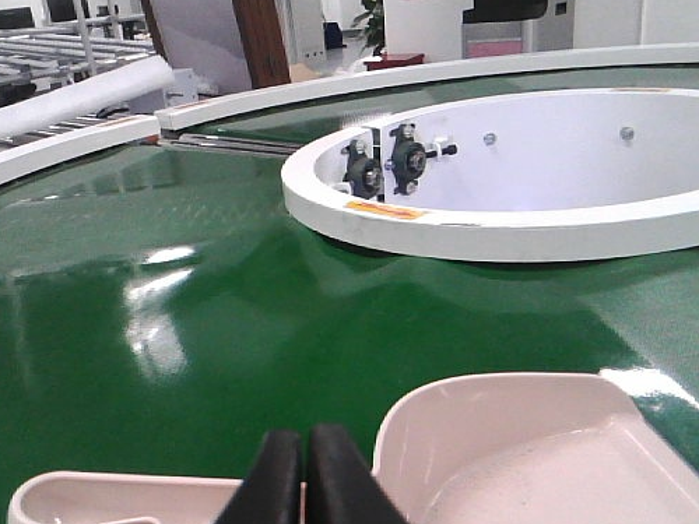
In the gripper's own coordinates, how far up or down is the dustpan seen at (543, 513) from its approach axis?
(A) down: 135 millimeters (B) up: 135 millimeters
A
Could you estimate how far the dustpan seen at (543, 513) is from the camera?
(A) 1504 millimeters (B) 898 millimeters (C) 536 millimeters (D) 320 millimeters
D
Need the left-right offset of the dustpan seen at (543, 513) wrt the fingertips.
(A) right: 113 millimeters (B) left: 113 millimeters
A
